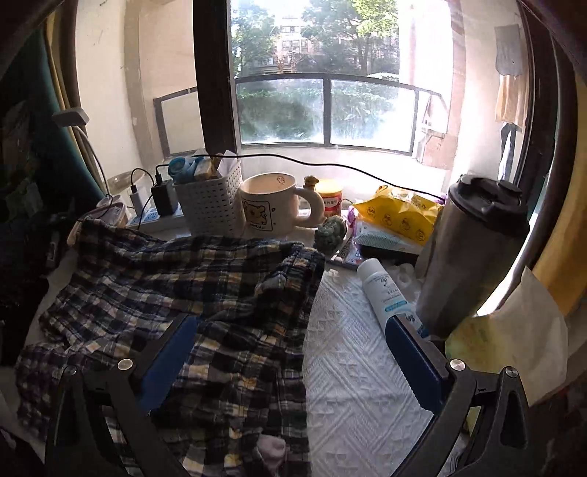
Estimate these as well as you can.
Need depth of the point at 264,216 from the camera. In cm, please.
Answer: 35.4
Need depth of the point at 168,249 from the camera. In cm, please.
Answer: 31.7
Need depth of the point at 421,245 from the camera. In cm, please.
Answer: 27.7
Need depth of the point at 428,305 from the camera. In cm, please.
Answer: 20.7
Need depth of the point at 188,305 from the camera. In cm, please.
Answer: 26.0
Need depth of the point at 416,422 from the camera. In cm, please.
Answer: 14.0
